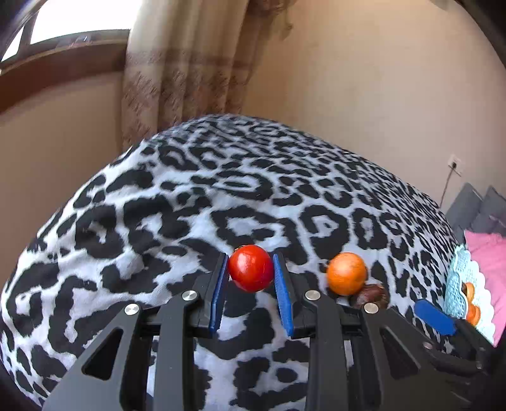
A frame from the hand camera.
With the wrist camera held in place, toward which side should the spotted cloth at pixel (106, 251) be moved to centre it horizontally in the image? right
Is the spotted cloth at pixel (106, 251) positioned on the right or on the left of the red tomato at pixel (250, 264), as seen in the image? left
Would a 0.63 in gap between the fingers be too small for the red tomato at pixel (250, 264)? yes
